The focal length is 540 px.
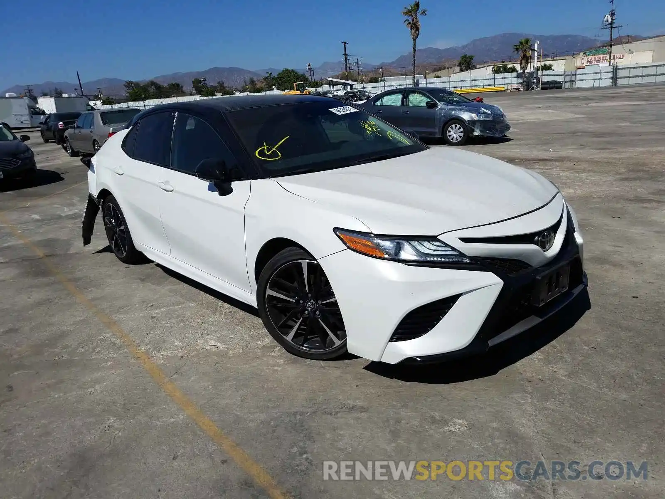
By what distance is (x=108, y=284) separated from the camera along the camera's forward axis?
16.6ft

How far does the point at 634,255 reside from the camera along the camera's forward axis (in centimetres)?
480

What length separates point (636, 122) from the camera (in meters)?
15.4

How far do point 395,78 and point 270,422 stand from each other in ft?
254

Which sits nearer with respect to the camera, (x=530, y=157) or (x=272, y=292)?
(x=272, y=292)

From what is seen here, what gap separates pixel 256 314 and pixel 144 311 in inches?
38.1

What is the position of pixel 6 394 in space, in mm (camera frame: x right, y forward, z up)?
(-1944, 3248, -866)

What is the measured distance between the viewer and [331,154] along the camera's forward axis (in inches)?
150

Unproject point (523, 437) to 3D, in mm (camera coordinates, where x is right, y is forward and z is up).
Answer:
(893, 2541, -877)

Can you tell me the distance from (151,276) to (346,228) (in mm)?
2961

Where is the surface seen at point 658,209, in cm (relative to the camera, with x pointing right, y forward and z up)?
(371, 620, 46)

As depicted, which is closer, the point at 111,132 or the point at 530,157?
the point at 530,157

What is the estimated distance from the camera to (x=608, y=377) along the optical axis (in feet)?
9.75

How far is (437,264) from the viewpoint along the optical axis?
2.69 meters

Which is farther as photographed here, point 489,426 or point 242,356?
point 242,356

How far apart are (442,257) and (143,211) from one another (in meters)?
2.96

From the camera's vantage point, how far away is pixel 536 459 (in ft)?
7.86

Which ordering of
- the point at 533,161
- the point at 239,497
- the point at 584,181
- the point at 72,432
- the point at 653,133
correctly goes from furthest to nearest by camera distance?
the point at 653,133 > the point at 533,161 > the point at 584,181 > the point at 72,432 > the point at 239,497

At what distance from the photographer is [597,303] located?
12.7 ft

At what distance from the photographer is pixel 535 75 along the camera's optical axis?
162 feet

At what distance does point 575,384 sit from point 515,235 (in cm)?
88

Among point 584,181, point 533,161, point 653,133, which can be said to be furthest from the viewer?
point 653,133

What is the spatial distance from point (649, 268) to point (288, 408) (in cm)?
331
